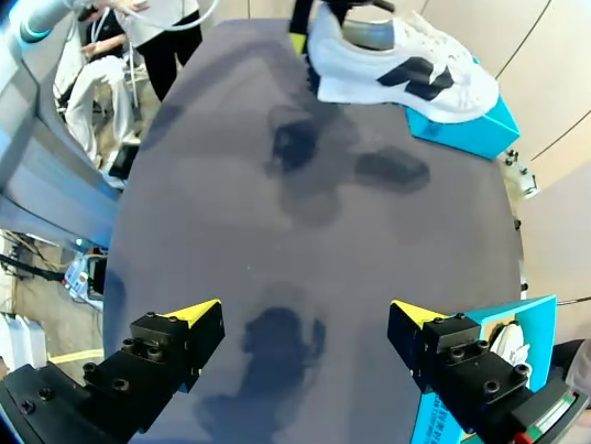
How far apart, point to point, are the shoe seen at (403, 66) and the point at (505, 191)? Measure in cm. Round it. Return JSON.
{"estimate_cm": 56}

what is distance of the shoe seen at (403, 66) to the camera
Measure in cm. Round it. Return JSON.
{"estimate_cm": 19}

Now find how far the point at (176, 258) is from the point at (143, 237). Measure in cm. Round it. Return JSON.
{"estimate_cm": 9}

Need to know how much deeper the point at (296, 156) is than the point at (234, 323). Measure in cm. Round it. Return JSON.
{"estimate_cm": 10}

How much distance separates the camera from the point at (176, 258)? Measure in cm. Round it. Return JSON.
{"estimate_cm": 37}

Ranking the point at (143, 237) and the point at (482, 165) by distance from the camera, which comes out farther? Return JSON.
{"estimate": "point at (482, 165)"}

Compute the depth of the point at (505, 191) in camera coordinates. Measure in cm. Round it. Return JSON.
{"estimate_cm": 46}

